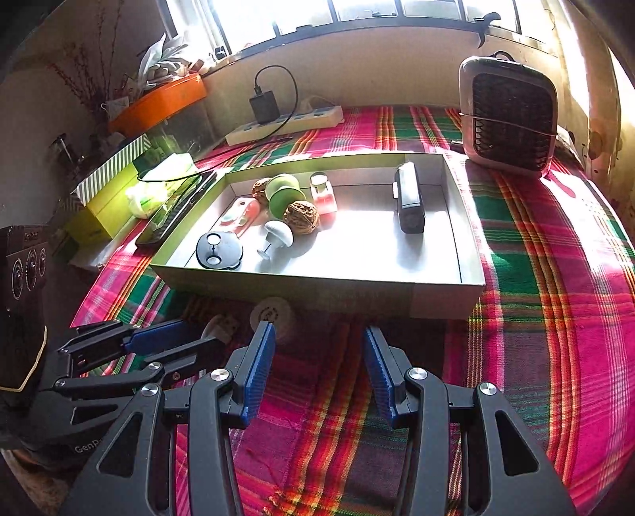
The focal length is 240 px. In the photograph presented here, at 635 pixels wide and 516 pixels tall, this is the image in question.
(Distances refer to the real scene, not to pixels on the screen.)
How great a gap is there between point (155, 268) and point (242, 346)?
10.6 centimetres

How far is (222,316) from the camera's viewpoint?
163 mm

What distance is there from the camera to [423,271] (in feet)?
0.505

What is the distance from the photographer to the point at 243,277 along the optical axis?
0.474 feet

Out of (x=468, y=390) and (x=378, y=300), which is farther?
(x=378, y=300)

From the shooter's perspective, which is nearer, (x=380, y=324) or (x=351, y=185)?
(x=380, y=324)

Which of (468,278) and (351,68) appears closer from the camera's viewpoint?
(468,278)

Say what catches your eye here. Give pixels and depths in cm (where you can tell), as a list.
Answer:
- sunlit window (358, 8)
- box (318, 285): 13.0 cm

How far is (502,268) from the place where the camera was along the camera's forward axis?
0.454 feet

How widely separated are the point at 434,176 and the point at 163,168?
1.411 ft

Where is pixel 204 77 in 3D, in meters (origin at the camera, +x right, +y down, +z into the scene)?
(-0.301, -0.512, 0.465)

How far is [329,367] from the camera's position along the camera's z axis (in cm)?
13.1

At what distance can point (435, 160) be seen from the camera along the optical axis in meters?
0.191

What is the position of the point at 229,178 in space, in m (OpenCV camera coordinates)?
(-0.103, -0.105, 0.268)

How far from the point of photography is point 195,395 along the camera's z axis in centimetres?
6.4

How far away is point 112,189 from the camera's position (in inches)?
13.48

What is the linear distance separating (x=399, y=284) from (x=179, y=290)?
18.7 centimetres

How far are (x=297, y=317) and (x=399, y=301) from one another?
67mm
